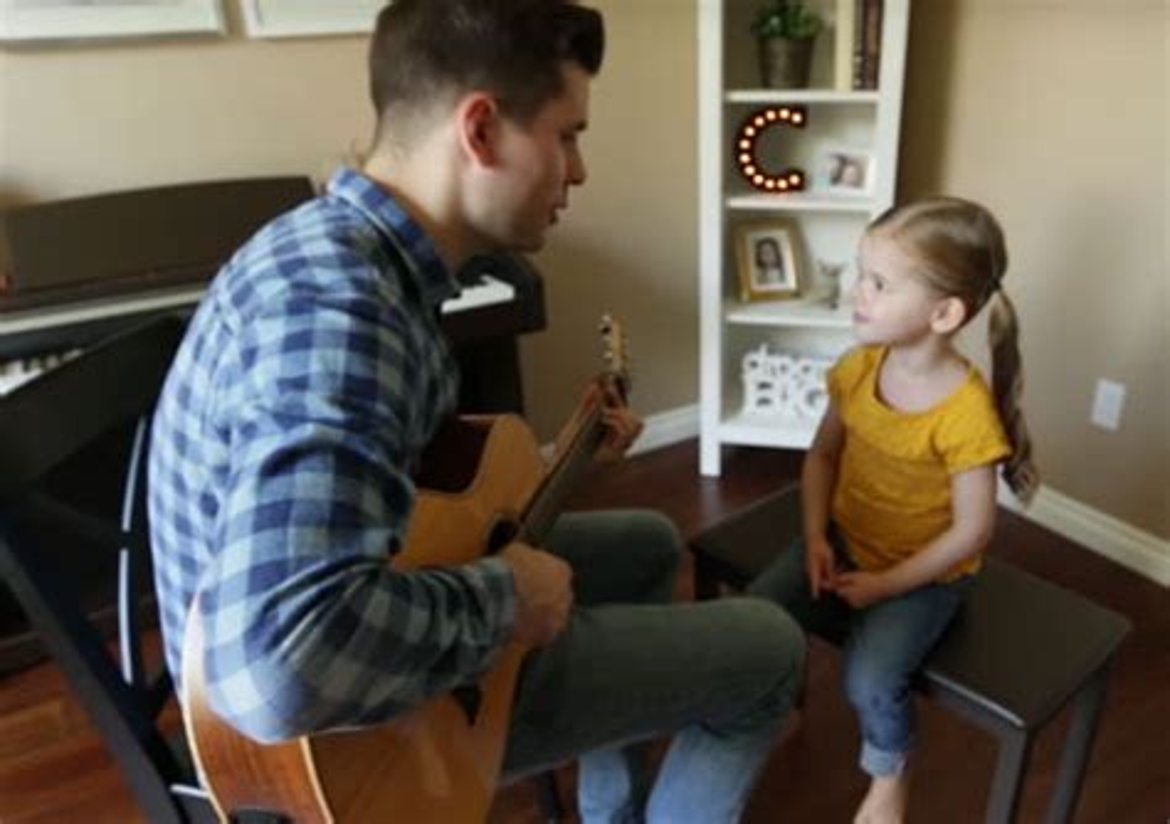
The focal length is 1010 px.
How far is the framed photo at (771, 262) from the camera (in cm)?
249.6
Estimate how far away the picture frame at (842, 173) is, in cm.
237.7
